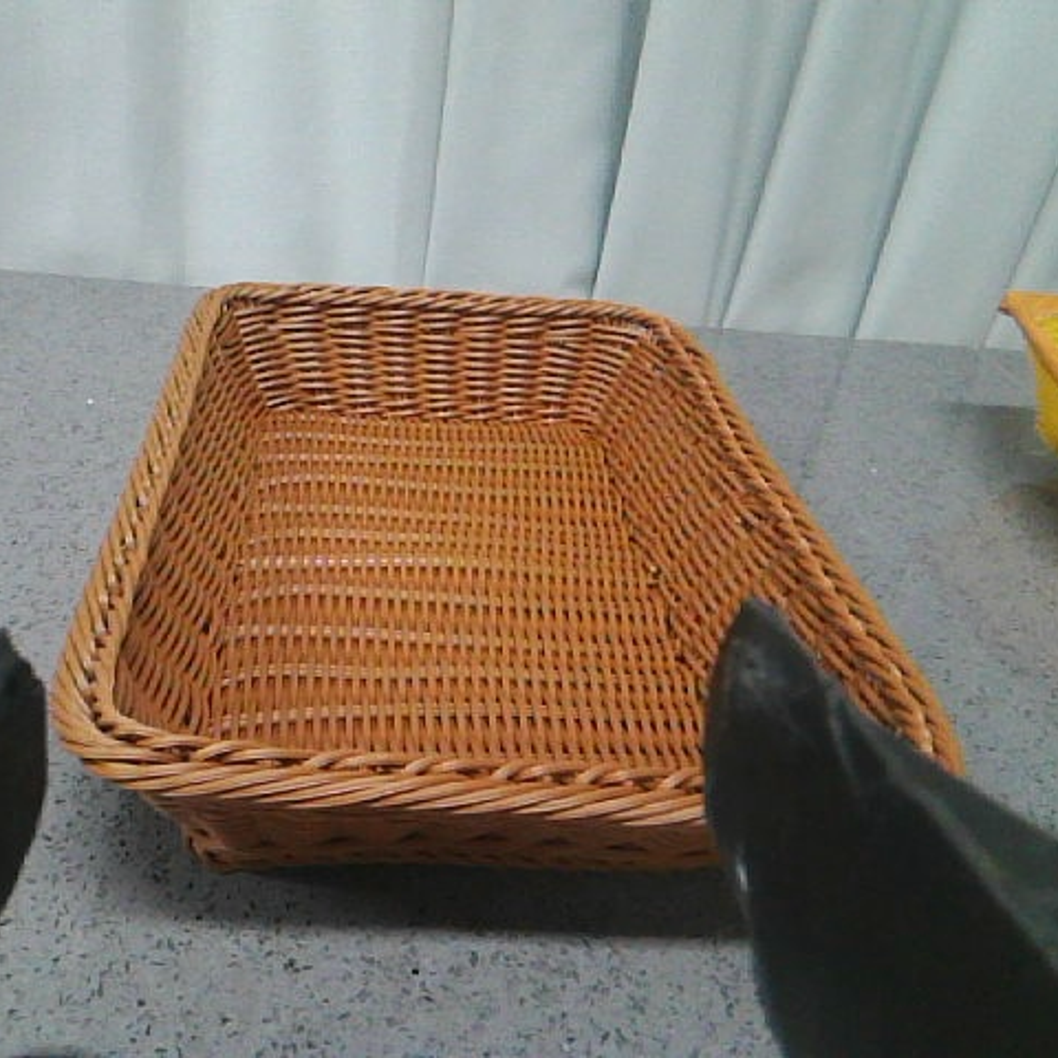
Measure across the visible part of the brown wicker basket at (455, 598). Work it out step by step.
Real span ~ 24.2 cm
Edges: (91, 576), (854, 576)
Apparent span = 854 - 91 = 763 px
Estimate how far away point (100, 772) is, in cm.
25.5
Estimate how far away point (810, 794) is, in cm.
8.8
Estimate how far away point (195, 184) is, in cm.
68.1
